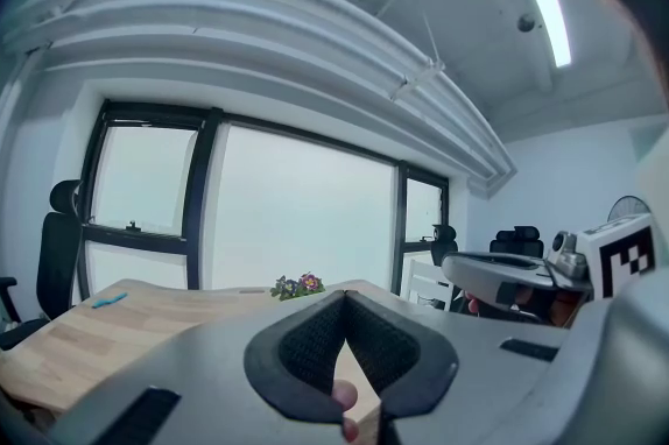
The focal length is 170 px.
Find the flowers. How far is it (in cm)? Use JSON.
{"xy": [297, 285], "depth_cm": 60.9}
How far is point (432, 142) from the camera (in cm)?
158.7
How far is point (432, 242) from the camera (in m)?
1.320
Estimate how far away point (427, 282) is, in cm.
113.5
